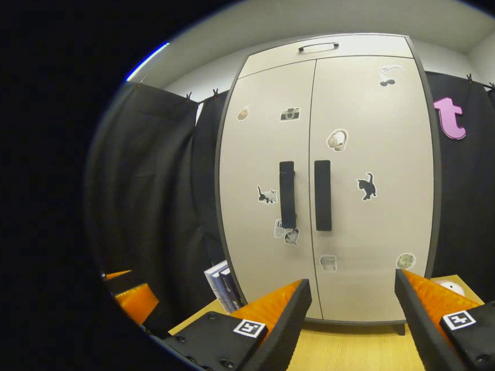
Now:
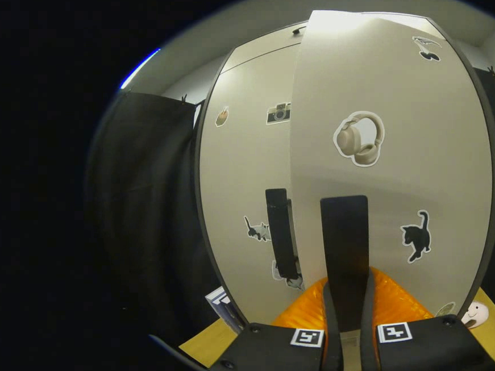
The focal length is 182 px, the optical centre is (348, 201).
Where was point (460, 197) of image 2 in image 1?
[389, 163]
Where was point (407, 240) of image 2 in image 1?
[359, 184]
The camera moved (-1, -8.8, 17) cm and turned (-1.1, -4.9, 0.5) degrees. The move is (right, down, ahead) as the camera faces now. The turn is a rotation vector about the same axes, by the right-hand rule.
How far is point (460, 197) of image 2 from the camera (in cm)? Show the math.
In image 1: (389, 163)
Lens distortion: too large to triangulate
Estimated depth ≈ 16.7 cm
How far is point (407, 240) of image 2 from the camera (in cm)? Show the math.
In image 1: (359, 184)
Lens distortion: too large to triangulate
Estimated depth ≈ 17.0 cm
